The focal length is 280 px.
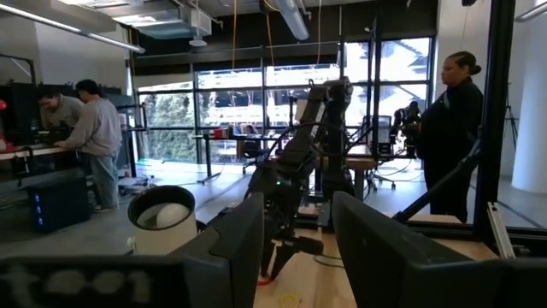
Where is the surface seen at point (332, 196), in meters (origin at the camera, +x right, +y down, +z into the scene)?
(0.154, 0.107, 0.752)

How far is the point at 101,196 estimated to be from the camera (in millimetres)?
3144

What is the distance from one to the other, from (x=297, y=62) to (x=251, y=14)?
1101 mm

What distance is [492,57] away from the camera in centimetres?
63.4

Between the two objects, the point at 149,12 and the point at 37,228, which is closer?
the point at 37,228

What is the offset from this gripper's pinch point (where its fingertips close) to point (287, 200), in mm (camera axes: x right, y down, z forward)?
(14, 68, 440)

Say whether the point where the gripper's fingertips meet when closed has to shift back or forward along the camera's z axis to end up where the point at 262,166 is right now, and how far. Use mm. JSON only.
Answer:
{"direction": "forward", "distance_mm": 445}

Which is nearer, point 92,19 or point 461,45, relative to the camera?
point 461,45

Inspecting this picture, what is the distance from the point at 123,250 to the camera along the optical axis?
2.413 meters

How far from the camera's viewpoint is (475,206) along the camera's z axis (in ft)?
2.380

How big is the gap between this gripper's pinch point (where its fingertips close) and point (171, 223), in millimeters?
404

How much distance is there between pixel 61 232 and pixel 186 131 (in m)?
2.410

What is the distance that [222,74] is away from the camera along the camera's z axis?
15.152ft

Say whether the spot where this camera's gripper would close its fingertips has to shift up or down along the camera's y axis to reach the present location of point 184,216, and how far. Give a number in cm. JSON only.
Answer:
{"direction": "down", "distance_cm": 8.3}

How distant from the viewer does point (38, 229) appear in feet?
9.084

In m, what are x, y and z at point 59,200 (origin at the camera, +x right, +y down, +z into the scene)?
(-2.218, 0.449, 2.814)

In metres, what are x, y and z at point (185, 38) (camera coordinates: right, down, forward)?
(-1.554, -2.043, 4.743)

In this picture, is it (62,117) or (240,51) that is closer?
(62,117)

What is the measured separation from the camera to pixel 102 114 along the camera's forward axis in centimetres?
280.1

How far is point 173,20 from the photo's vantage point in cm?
410.7

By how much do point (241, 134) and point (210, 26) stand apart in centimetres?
187.7

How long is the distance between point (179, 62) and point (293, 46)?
6.570ft

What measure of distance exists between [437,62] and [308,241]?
3.946 metres

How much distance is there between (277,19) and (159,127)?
2.708m

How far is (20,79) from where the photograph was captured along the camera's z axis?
3.158 m

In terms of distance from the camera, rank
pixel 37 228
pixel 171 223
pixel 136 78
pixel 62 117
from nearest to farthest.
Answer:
pixel 171 223, pixel 37 228, pixel 62 117, pixel 136 78

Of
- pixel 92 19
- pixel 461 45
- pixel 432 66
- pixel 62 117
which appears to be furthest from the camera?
pixel 92 19
